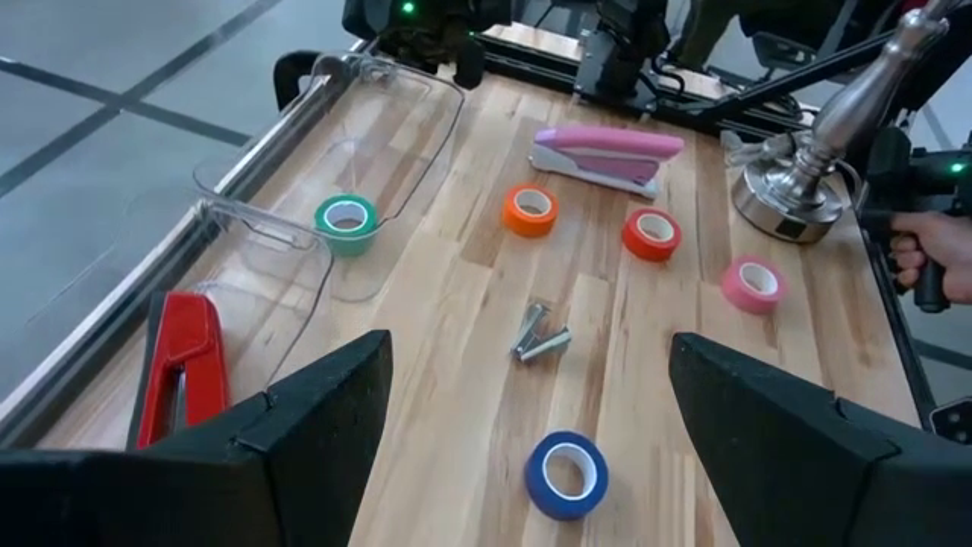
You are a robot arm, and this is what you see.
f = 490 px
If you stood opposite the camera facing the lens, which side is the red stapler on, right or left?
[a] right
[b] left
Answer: [a]
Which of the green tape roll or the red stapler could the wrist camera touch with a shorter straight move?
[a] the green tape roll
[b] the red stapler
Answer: [b]
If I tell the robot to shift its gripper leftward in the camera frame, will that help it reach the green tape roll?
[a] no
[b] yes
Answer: [b]
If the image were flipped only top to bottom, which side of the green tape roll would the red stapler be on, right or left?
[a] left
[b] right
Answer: [a]
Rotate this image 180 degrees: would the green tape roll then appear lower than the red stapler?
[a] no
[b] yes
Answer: [b]
